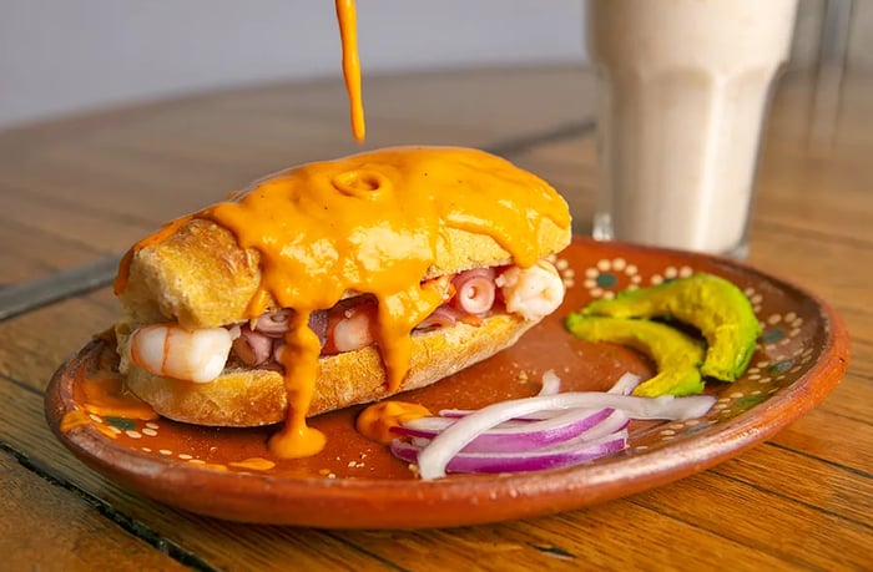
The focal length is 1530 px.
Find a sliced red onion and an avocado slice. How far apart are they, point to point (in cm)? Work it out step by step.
Sliced red onion: pixel (558, 401), depth ≈ 50.9 cm
Avocado slice: pixel (699, 313), depth ≈ 58.4 cm
Difference in the image plane ≈ 6.6 cm
Depth difference = 58.4 - 50.9 = 7.5 cm
Distance = √(difference in the image plane² + depth difference²) = √(6.6² + 7.5²) = 10.0 cm
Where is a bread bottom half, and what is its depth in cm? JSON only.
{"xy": [333, 378], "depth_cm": 51.8}
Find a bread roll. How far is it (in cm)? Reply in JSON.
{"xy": [339, 263], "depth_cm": 50.4}
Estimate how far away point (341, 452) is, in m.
0.502
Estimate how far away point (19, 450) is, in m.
0.520
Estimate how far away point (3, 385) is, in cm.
57.9
